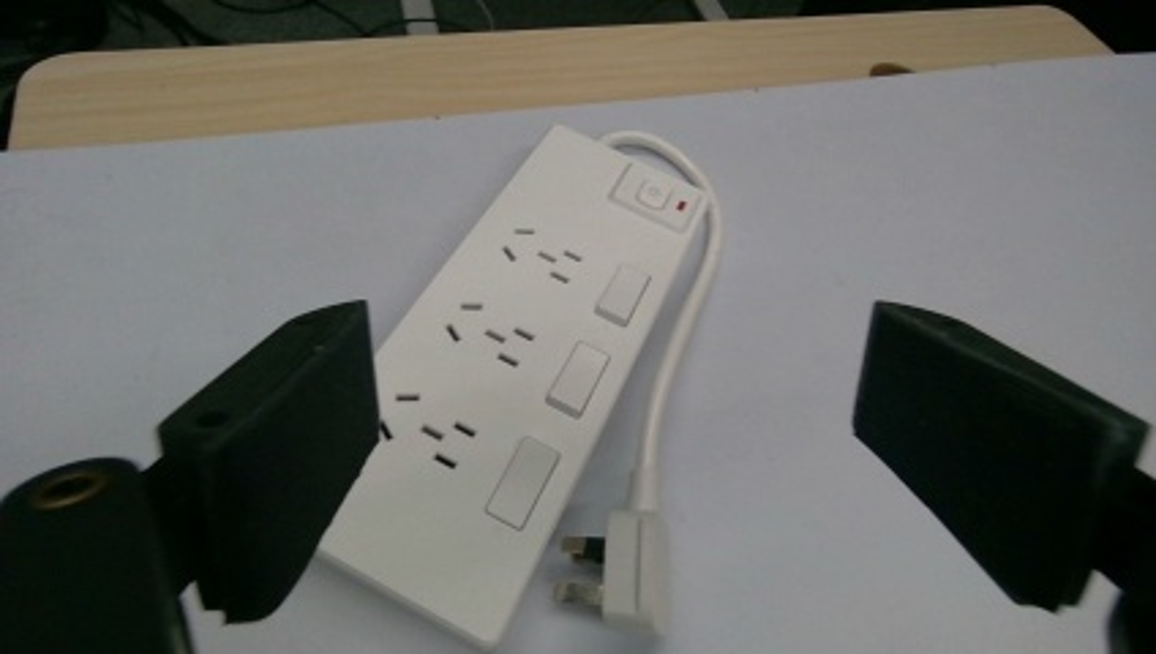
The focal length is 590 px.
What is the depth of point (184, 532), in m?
0.06
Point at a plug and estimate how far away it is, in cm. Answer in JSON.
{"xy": [631, 554], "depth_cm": 18.5}
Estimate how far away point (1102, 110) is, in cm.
42.5
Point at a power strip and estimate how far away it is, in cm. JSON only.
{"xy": [508, 355], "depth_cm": 22.3}
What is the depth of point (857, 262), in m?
0.31
